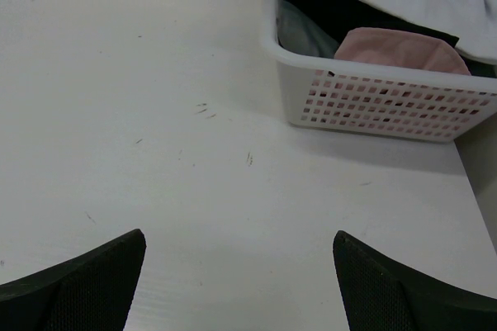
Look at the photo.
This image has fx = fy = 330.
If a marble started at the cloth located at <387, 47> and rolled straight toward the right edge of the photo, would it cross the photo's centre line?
no
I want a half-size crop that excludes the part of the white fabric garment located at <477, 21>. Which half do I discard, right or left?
right
